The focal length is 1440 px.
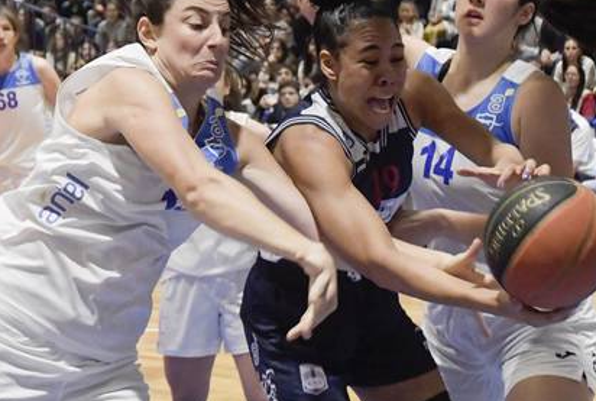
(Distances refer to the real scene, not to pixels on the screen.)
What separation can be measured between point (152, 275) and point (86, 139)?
0.32 metres

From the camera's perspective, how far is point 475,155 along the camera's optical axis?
3552mm

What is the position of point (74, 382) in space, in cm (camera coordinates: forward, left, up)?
(296, 46, -37)

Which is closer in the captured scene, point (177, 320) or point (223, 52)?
point (223, 52)

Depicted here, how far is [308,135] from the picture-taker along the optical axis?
11.0ft

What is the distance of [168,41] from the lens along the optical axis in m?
3.01

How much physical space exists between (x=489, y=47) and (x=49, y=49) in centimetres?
1318

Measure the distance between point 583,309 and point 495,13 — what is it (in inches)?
31.8

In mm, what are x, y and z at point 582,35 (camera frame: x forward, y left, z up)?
(3975, -791, 459)

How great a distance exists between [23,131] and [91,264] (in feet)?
16.3

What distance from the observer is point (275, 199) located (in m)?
3.08

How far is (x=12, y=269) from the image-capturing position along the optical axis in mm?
2948

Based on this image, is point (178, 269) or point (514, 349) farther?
point (178, 269)

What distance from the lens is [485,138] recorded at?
3.55m

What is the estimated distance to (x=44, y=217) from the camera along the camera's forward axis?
2.94m

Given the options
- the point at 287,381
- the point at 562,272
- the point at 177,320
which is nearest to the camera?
the point at 562,272

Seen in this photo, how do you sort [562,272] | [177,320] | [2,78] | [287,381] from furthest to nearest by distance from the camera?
[2,78]
[177,320]
[287,381]
[562,272]

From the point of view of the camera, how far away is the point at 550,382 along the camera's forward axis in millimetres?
3505

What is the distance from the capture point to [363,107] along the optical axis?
3382mm

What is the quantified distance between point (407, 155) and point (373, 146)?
116 mm

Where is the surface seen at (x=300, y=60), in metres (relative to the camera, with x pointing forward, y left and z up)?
(14.30, -0.02, 1.40)

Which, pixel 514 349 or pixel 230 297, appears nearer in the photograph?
pixel 514 349

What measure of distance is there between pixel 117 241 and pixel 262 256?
0.68 metres
